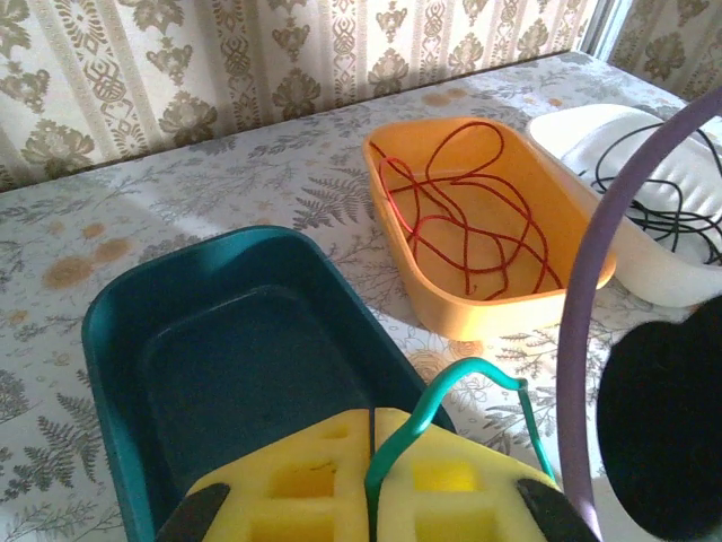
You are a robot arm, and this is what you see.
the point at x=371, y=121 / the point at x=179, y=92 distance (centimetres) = 23.5
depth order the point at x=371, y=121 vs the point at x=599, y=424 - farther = point at x=371, y=121
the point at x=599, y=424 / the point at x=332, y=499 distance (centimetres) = 12.1
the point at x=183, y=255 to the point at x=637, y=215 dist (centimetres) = 44.4
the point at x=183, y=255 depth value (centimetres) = 31.8
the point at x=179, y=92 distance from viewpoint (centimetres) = 50.1
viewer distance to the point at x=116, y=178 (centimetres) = 48.1
